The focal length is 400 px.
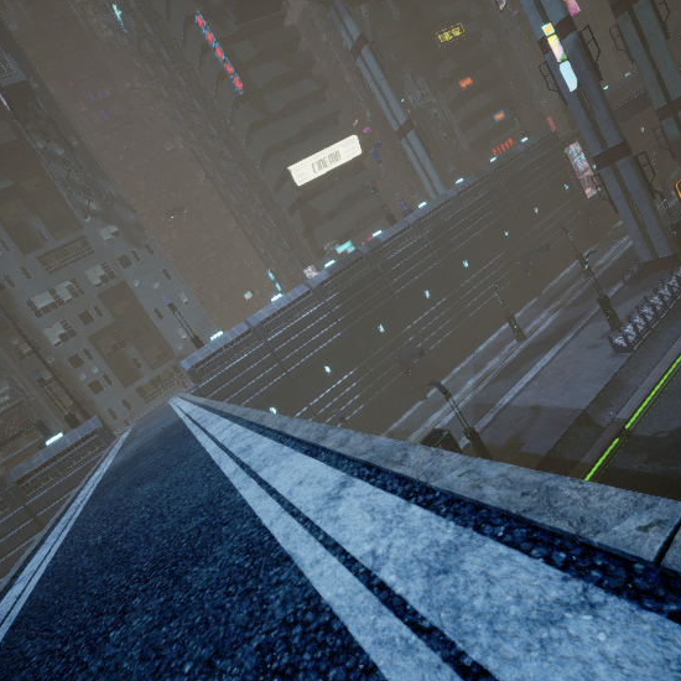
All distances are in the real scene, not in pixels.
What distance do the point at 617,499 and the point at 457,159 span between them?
6091 centimetres

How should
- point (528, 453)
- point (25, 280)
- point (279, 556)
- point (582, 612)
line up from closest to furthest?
point (582, 612) < point (279, 556) < point (528, 453) < point (25, 280)

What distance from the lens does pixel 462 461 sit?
231 cm

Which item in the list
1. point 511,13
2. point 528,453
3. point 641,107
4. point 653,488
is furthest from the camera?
point 511,13

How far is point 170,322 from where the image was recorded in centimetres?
4018

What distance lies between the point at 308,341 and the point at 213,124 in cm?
3510

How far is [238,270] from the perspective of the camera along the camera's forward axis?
232 ft

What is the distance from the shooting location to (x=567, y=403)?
2332 centimetres

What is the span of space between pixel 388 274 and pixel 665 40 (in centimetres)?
2759

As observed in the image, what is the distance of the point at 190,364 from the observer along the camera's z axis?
27826 millimetres

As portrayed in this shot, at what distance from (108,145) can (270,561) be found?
76684mm

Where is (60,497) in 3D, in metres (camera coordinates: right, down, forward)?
(-17.28, 9.66, 23.14)

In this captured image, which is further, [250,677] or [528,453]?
[528,453]

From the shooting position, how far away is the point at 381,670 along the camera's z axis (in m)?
1.44

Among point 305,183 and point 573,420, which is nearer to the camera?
point 573,420

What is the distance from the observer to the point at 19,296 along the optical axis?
34.9 m

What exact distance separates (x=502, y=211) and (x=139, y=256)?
37207mm

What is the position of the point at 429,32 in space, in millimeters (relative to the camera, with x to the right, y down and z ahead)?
(11388, -40010, 54271)

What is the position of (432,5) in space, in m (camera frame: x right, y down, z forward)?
(11.91, -43.72, 54.66)

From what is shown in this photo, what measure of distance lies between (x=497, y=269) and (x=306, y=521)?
42.2 m

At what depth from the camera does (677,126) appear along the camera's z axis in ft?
115

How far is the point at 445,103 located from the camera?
56882mm

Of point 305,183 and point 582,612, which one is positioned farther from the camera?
point 305,183
